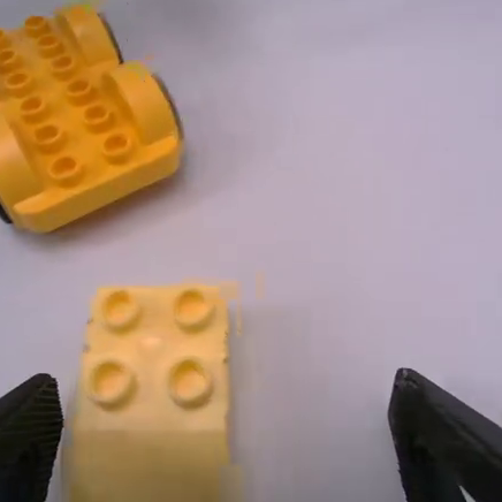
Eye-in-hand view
Q1. Tell me how far the end effector's fingertips are from the small yellow plastic block at 147,421. Answer in a sentence.
A1. It's 16 mm.

